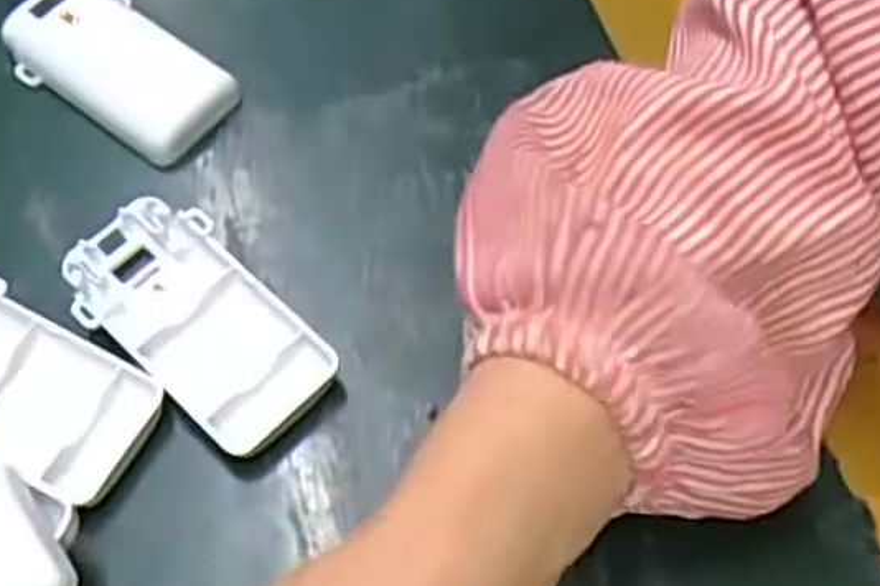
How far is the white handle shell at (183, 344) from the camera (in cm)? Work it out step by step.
Edge pixels: (104, 226), (291, 426)
Actual size ≈ 8.9 cm
Size in pixels = √((291 − 104)² + (426 − 226)²) = 274 px
Focal length ≈ 1110 px
Depth = focal length × actual size ÷ size in pixels = 1110 × 8.9 ÷ 274 = 36.1 cm
